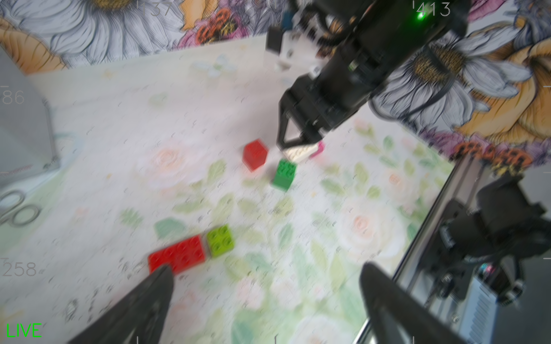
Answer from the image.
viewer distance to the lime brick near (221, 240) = 26 centimeters.
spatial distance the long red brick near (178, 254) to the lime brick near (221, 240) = 5 centimeters.
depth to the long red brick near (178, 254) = 25 centimeters.
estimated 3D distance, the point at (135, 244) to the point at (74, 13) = 47 centimeters.
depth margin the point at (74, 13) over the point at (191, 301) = 16 centimeters.
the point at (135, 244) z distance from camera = 26 centimeters.
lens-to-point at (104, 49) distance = 46 centimeters.
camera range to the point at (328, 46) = 22 centimeters.
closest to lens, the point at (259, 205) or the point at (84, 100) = The point at (259, 205).
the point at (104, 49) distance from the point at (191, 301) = 56 centimeters.
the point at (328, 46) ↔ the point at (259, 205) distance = 23 centimeters.
